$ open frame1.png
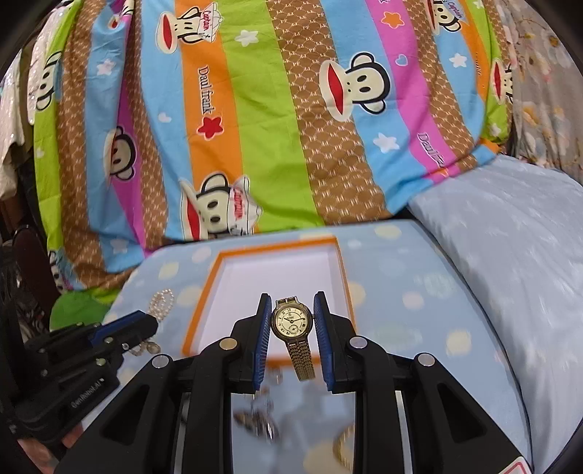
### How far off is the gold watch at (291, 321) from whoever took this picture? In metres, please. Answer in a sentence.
I'd estimate 0.099 m.

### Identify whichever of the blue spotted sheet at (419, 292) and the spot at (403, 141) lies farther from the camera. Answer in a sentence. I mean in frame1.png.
That's the spot at (403, 141).

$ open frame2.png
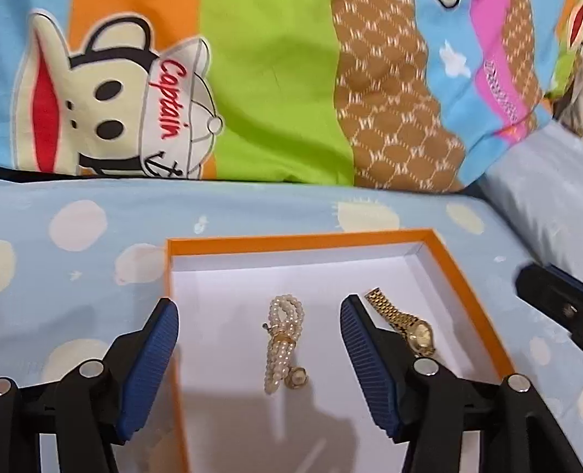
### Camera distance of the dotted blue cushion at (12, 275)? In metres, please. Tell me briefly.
Approximately 0.170 m.

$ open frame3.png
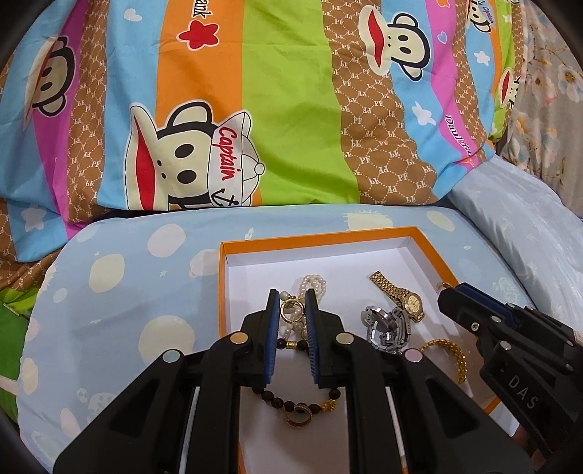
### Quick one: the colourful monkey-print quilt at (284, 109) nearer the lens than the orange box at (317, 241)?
No

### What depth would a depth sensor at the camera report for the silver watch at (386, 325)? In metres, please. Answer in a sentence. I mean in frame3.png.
The camera is 0.152 m from the silver watch at (386, 325).

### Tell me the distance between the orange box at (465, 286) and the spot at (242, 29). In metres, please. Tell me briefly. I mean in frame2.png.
Straight line: 0.300 m.

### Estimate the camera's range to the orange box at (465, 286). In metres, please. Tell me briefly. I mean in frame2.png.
0.228 m.

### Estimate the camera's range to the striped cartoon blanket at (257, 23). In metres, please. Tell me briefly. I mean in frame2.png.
Roughly 0.283 m from the viewpoint.

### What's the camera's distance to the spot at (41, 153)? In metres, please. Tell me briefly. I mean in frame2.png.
Close to 0.251 m.

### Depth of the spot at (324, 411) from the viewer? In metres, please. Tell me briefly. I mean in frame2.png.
Depth: 0.173 m.

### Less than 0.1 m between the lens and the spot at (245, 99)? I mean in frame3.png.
No

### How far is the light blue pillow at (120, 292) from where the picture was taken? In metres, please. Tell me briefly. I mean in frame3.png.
Looks like 0.166 m.

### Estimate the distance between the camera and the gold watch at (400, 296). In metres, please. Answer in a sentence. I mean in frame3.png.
The camera is 0.179 m from the gold watch at (400, 296).

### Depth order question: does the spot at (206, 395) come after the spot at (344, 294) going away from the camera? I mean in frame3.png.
No

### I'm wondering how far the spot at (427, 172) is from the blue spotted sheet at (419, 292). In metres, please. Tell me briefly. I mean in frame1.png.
~0.316 m

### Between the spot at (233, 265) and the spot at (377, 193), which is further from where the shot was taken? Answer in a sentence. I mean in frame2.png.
The farther one is the spot at (377, 193).

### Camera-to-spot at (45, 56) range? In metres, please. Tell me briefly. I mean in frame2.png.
0.205 m from the camera.

